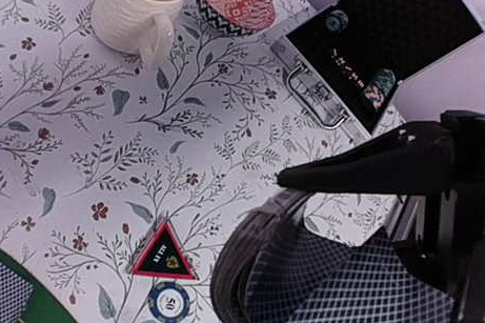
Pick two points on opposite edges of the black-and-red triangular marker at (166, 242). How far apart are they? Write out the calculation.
Real span ≈ 5.3 cm
Opposite edges: (163, 277), (169, 222)
Apparent span = √((169 − 163)² + (277 − 222)²) = 55 px
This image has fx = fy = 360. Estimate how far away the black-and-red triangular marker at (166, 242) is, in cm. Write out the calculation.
Depth = focal length × real span / apparent span = 360 × 5.3 / 55 = 34.7 cm
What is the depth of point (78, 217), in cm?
28.9
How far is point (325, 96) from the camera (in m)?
0.519
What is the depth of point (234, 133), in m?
0.421
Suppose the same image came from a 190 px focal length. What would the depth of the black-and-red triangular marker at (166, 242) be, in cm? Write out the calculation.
Depth = focal length × real span / apparent span = 190 × 5.3 / 55 = 18.3 cm
